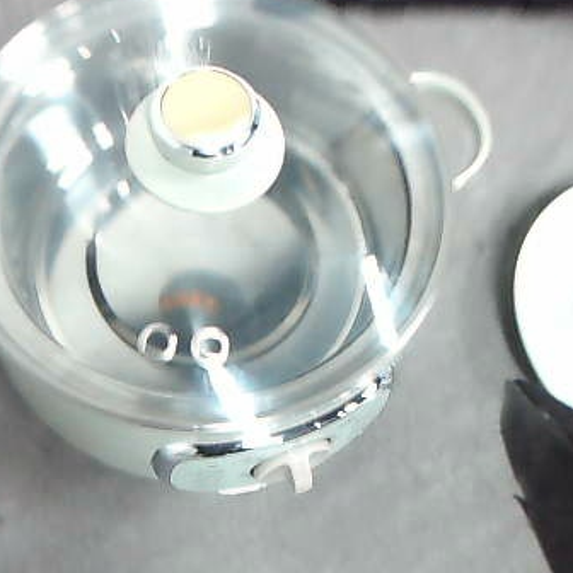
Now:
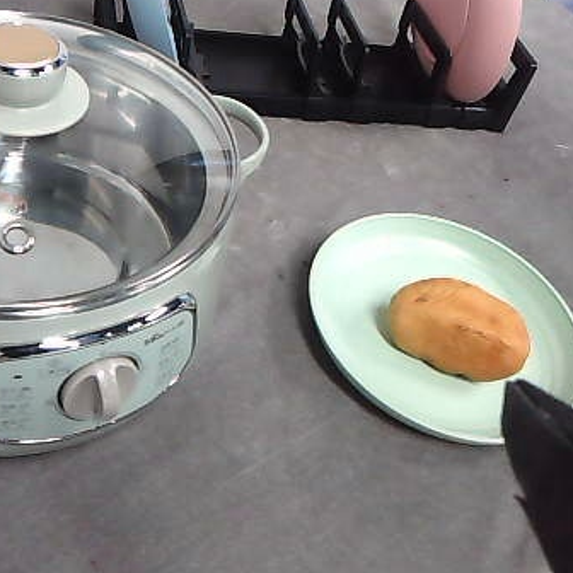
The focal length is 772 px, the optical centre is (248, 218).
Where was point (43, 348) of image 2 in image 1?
[236, 448]
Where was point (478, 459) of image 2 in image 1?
out of view
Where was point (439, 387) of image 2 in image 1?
out of view
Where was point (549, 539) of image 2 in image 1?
on the gripper
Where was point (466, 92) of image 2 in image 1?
out of view
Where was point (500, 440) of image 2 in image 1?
out of view
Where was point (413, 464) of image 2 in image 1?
out of view
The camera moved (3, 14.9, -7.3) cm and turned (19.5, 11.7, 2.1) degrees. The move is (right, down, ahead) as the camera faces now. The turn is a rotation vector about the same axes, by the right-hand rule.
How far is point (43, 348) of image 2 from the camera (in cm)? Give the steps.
Match in image 1: (236, 448)
Lens distortion: small
With the camera's turn undone = (236, 448) rotated by (-19.5, -11.7, -2.1) degrees = (72, 797)
Parallax in y = 797 - 348 = 449 px
Pixels from centre = 797 - 218 = 579 px
Depth = (focal length * move down - pixels from centre * move ahead) / parallax = (772 * 14.9 - 579 * (-7.3)) / 449 = (11502.8 - (-4226.7)) / 449 = 15729.5 / 449 = 35.0 cm
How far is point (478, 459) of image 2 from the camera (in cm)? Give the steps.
Match in image 1: out of view, so can't triangulate
Estimated depth ≈ 49.7 cm
